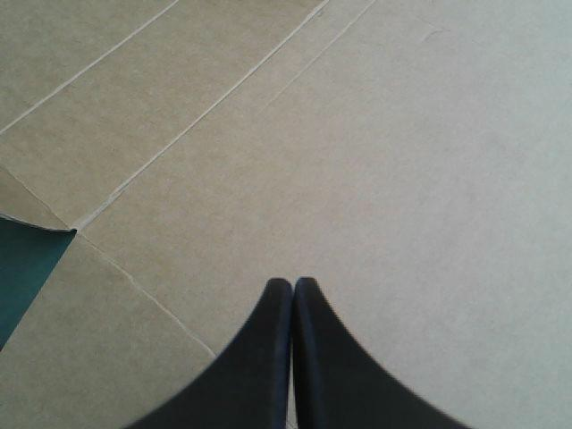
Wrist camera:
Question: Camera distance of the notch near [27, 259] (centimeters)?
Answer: Looks like 25.1 cm.

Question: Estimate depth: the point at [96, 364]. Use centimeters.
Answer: Close to 22.4 cm.

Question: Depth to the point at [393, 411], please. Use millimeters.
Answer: About 63 mm.

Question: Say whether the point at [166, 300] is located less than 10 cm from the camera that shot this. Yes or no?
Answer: No.

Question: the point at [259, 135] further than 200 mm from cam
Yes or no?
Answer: Yes.

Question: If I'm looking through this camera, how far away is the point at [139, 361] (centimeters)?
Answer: It's roughly 22.4 cm from the lens.

